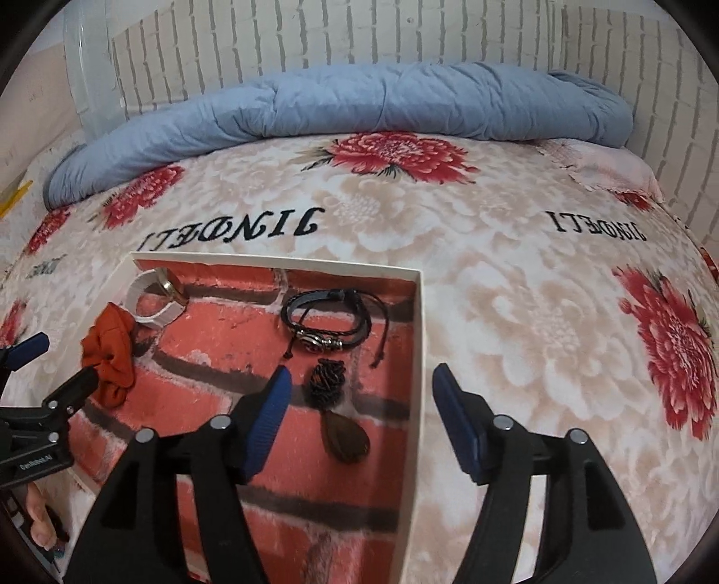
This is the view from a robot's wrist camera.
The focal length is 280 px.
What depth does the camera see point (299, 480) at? 0.142 m
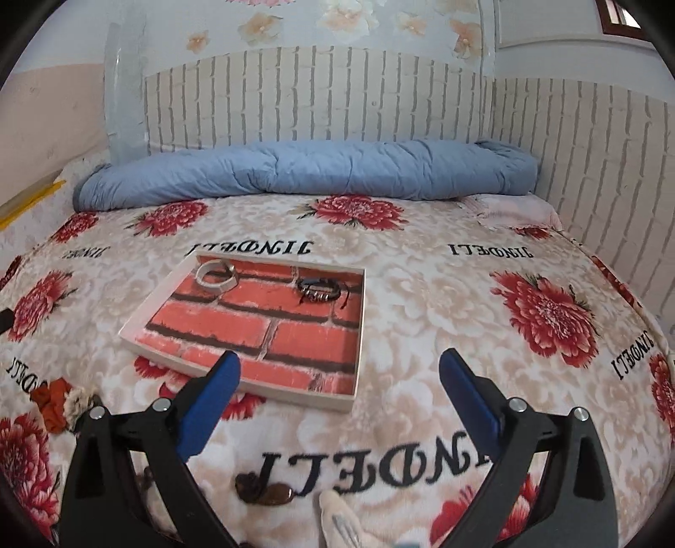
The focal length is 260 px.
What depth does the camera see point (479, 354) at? 0.317 m
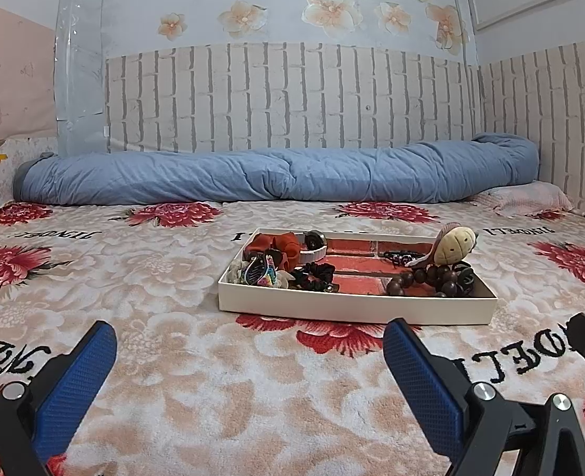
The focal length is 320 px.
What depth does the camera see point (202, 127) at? 1.312 m
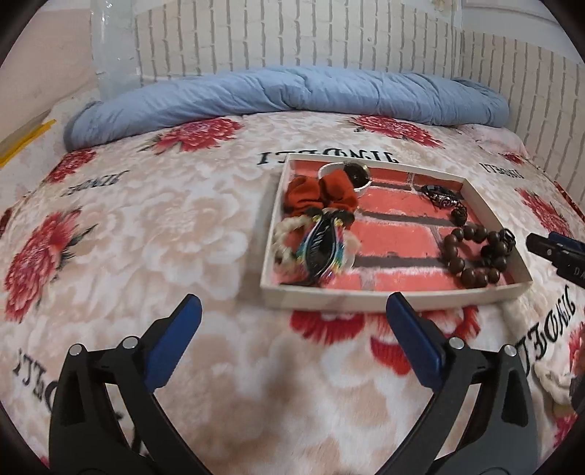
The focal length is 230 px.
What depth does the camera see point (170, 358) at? 0.071 m
